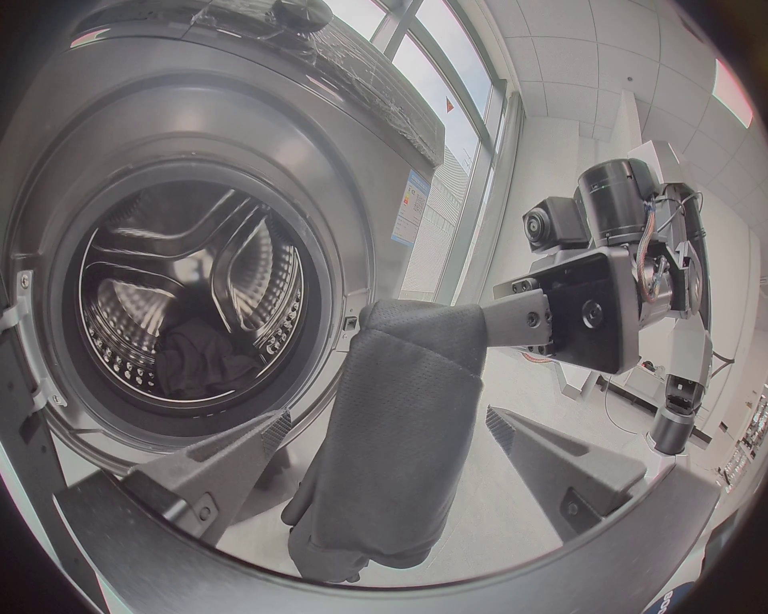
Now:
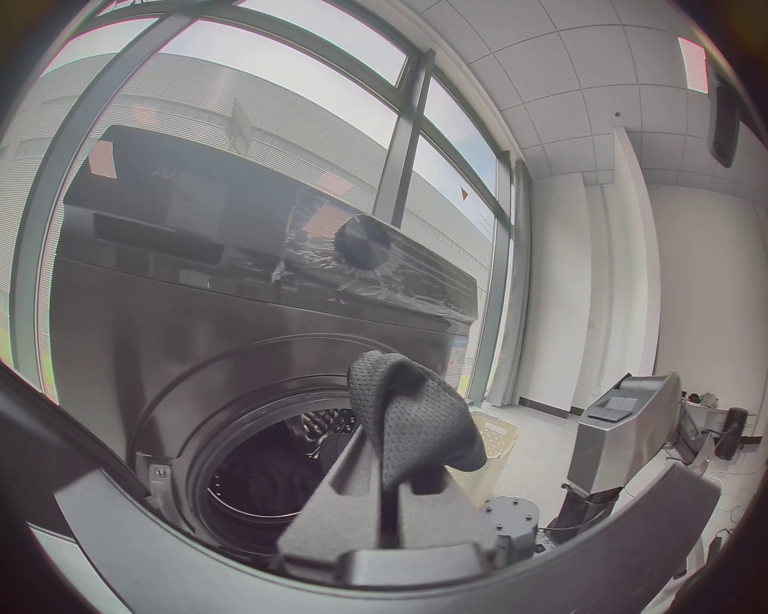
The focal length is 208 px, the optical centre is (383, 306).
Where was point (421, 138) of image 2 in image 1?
[408, 37]
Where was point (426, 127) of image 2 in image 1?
[415, 28]
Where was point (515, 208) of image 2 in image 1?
[501, 137]
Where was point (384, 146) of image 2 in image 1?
[365, 39]
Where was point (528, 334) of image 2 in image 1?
[495, 265]
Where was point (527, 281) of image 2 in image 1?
[502, 212]
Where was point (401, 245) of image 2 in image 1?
[348, 34]
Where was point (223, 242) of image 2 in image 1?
out of view
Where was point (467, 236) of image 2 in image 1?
[446, 150]
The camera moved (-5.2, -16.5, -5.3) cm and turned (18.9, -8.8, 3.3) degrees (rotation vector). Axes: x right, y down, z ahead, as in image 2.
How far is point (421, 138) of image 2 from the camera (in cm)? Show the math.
Same point in image 1: (408, 37)
Lens distortion: too large to triangulate
Depth by eye ≈ 117.7 cm
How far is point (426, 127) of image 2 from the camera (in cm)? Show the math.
Same point in image 1: (415, 28)
Lens distortion: too large to triangulate
Depth by eye ≈ 112.5 cm
